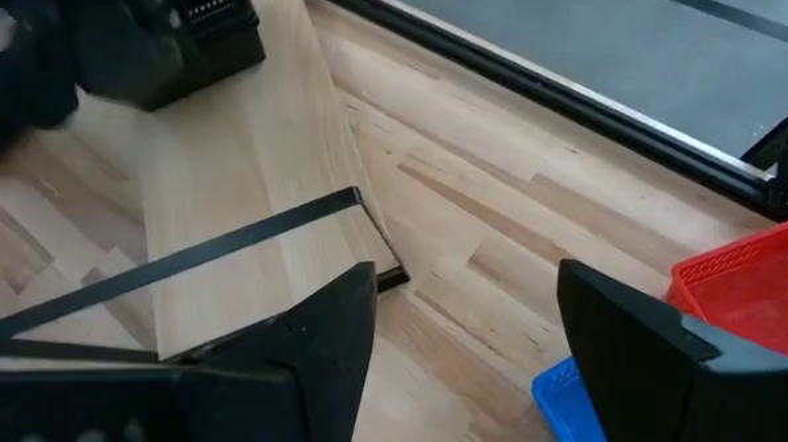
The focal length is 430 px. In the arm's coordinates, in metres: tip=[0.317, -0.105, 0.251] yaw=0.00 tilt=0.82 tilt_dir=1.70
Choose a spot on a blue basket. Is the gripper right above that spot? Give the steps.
Blue basket: at (560, 395)
Spot straight below the gripper: (489, 368)
Error right in the image ≈ 0.054 m
Error up in the image ≈ -0.020 m
Image right, in the arm's axes = (cos(yaw), sin(yaw)) = (cos(0.00), sin(0.00)) = (1.000, 0.000)
Image up, in the arm's axes = (-sin(yaw), cos(yaw)) = (0.000, 1.000)
Move = error right × image right + error up × image up = 0.054 × (1.000, 0.000) + (-0.020) × (0.000, 1.000) = (0.054, -0.020) m
New position = tip + move = (0.317, -0.105) + (0.054, -0.020) = (0.371, -0.125) m
Distance to move = √(0.054² + (-0.020)²) = 0.058 m
Lined up (within 0.02 m)? 0.058 ≥ 0.02, so no
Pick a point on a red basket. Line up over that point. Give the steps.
Red basket: at (763, 287)
Spot straight below the gripper: (489, 368)
Error right in the image ≈ 0.229 m
Error up in the image ≈ 0.061 m
Image right, in the arm's axes = (cos(yaw), sin(yaw)) = (cos(0.00), sin(0.00)) = (1.000, 0.000)
Image up, in the arm's axes = (-sin(yaw), cos(yaw)) = (0.000, 1.000)
Move = error right × image right + error up × image up = 0.229 × (1.000, 0.000) + 0.061 × (0.000, 1.000) = (0.229, 0.061) m
New position = tip + move = (0.317, -0.105) + (0.229, 0.061) = (0.546, -0.044) m
Distance to move = √(0.229² + 0.061²) = 0.237 m
Lined up already (within 0.02 m)? 0.237 ≥ 0.02, so no
